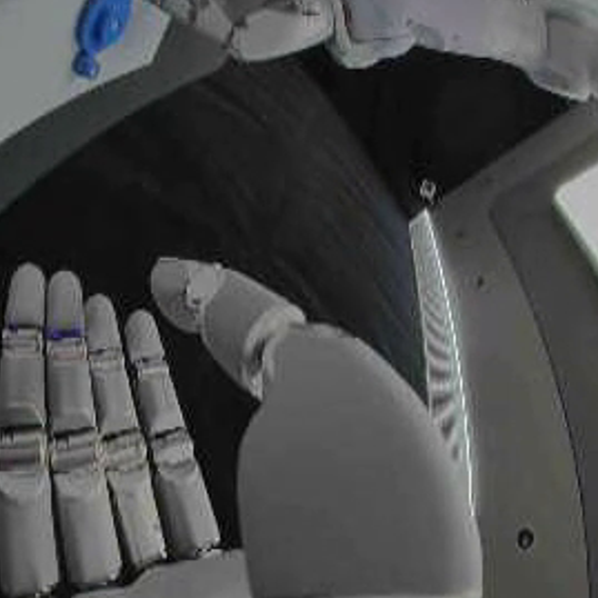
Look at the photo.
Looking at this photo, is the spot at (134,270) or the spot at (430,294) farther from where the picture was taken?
the spot at (430,294)

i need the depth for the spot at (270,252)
1121 mm

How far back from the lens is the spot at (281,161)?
1461 mm

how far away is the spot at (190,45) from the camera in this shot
451 mm

